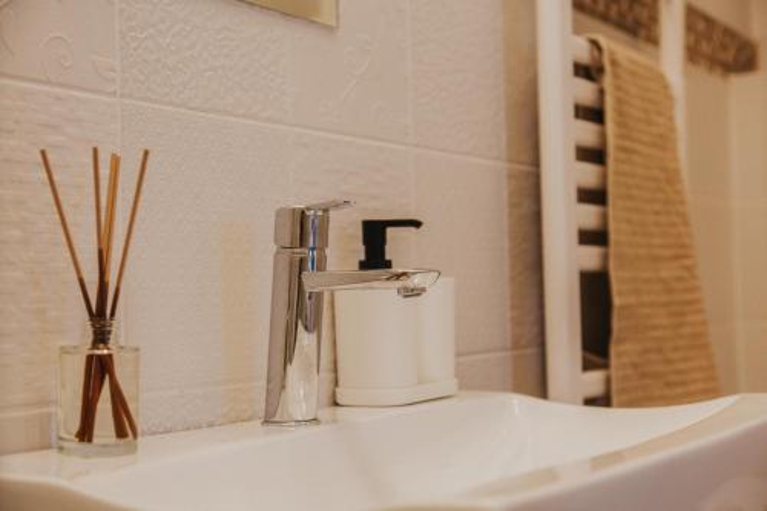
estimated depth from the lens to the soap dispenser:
127 centimetres
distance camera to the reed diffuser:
104 centimetres
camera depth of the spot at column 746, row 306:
218 centimetres
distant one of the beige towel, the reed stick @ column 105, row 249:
the beige towel
